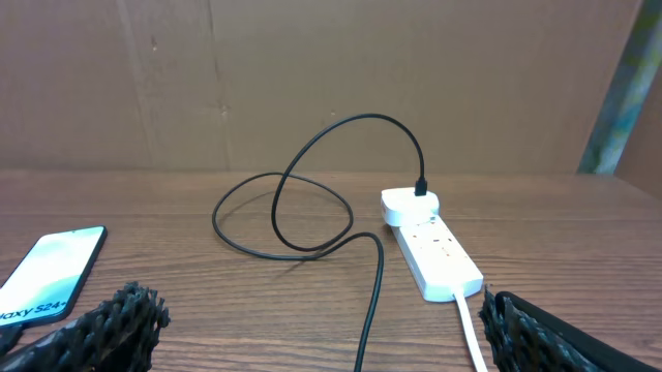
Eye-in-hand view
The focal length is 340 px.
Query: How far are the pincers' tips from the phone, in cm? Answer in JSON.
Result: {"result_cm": 38.9}
